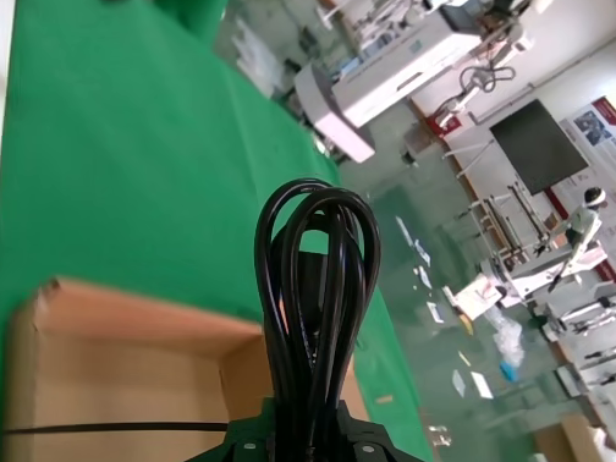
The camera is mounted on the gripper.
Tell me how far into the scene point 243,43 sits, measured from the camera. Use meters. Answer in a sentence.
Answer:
In camera coordinates, point 243,43 has a depth of 2.957 meters.
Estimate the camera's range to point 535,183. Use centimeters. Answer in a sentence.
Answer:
Looking through the camera, point 535,183 is about 584.3 centimeters away.
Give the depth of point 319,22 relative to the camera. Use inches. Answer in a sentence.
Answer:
Point 319,22 has a depth from the camera of 191.2 inches.
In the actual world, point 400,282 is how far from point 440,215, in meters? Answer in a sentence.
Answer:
A string stretched from point 400,282 to point 440,215 would measure 2.004 meters.
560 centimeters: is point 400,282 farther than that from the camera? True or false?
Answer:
false
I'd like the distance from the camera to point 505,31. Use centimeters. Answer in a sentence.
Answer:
The camera sees point 505,31 at a depth of 303.0 centimeters.
